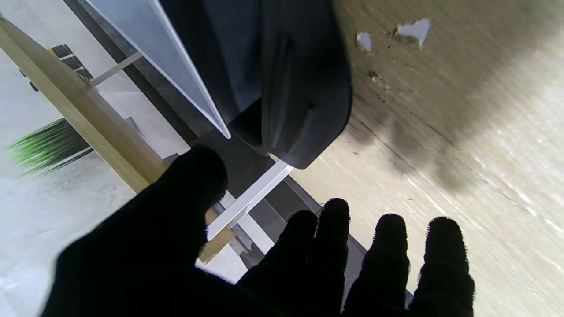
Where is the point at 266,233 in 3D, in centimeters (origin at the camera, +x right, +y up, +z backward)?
(-4.5, -14.9, -49.0)

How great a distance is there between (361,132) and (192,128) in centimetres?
44.5

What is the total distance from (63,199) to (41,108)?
0.177 meters

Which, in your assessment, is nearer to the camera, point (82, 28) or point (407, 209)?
point (407, 209)

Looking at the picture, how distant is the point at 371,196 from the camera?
238 millimetres

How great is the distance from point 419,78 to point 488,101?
0.028m

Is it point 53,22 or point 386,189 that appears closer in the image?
point 386,189

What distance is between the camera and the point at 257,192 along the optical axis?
28.0cm

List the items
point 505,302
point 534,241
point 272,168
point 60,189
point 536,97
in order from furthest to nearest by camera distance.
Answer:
point 60,189, point 272,168, point 505,302, point 534,241, point 536,97

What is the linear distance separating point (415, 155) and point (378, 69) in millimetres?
59

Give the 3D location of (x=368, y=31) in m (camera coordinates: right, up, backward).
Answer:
(0.036, 0.058, -0.108)

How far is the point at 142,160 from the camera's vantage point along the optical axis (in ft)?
0.932

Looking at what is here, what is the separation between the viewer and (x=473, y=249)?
176 mm

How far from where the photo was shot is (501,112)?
93mm

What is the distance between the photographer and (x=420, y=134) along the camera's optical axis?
0.130 m

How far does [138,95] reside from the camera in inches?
20.33

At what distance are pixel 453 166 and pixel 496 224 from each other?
48 mm

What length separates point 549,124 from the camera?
8.4 centimetres

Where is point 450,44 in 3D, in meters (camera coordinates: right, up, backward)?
(0.060, 0.043, -0.089)

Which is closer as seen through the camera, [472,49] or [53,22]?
[472,49]

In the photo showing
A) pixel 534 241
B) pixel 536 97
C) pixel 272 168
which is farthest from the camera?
pixel 272 168

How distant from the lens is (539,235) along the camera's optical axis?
12.3 cm

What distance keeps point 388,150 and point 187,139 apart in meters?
0.456
